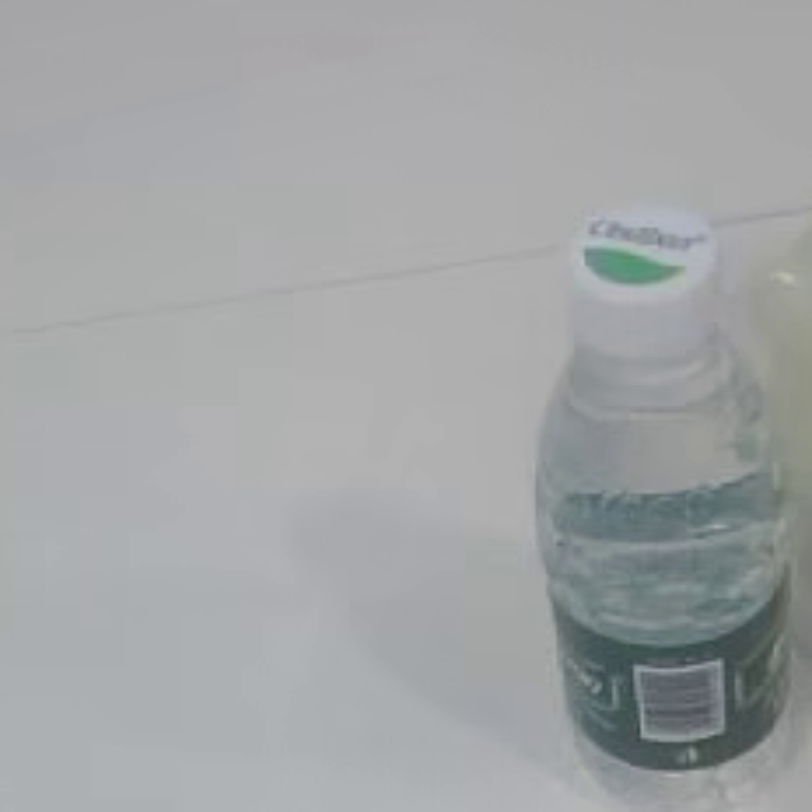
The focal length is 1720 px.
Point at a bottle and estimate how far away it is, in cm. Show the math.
Location: (659, 477)
Edge pixels: (540, 511), (782, 511)
Size in the image = 782 − 540 = 242 px
True size ≈ 5.4 cm
Depth = focal length × true size ÷ size in the image = 1720 × 5.4 ÷ 242 = 38.4 cm
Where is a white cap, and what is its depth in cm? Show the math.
Location: (645, 260)
Edge pixels: (644, 208), (644, 358)
Size in the image = 358 − 208 = 150 px
True size ≈ 3.0 cm
Depth = focal length × true size ÷ size in the image = 1720 × 3.0 ÷ 150 = 34.4 cm
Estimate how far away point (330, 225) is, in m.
0.637
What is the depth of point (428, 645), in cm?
50.4
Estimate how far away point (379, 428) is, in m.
0.564
